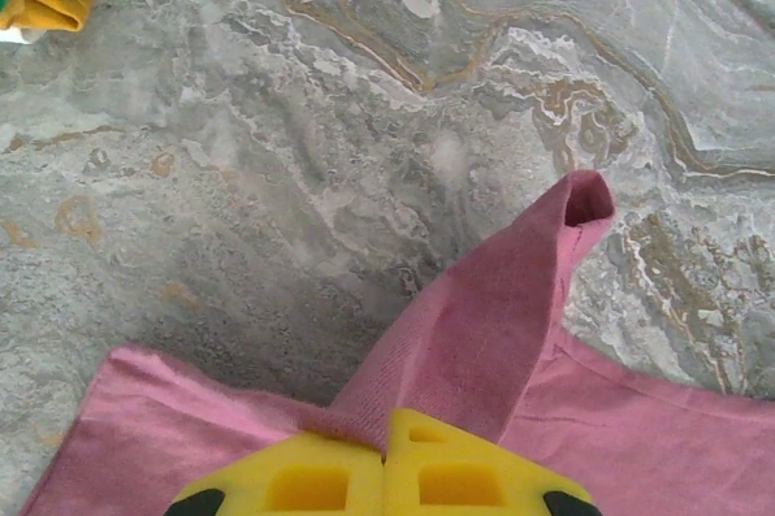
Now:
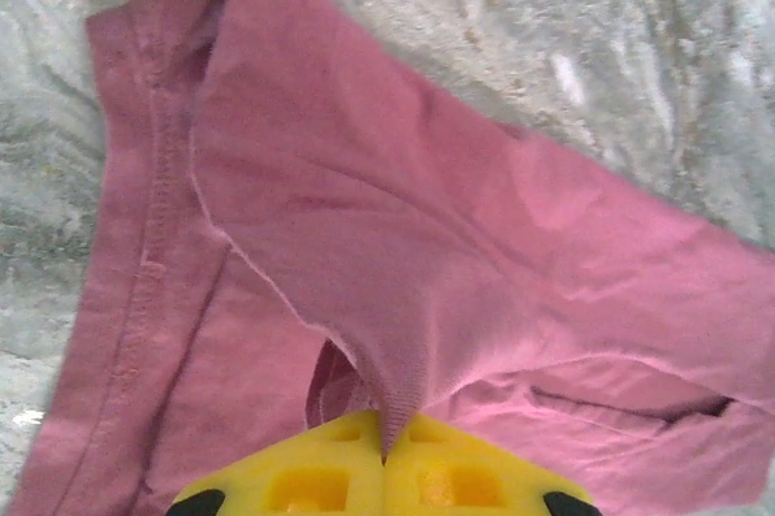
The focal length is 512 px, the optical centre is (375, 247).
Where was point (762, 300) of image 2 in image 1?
out of view
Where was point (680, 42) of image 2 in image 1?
[699, 313]
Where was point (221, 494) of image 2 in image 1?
on the gripper
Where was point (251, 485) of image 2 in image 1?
on the gripper
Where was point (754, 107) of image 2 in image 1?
out of view
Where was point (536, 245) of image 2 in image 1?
out of view
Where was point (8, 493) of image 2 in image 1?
out of view
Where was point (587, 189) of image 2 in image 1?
hidden
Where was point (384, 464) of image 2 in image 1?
on the gripper
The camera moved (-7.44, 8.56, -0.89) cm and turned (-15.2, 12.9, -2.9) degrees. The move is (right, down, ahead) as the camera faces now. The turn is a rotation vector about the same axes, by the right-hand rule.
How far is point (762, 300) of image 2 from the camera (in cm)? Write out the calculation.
Same point in image 1: out of view, so can't triangulate
Depth ≈ 40.6 cm
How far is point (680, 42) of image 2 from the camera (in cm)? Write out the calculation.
Same point in image 1: (699, 313)
Lens distortion: small
With the camera's turn undone = (699, 313) rotated by (15.2, -12.9, 2.9) degrees = (555, 188)
Parallax in y = 188 - 42 = 146 px
Pixels from centre = 188 - 247 = -59 px
Depth = (focal length × move down - pixels from centre × move ahead) / parallax = (512 × 8.56 - (-59) × (-0.89)) / 146 = (4382.72 - 52.51) / 146 = 4330.21 / 146 = 29.7 cm
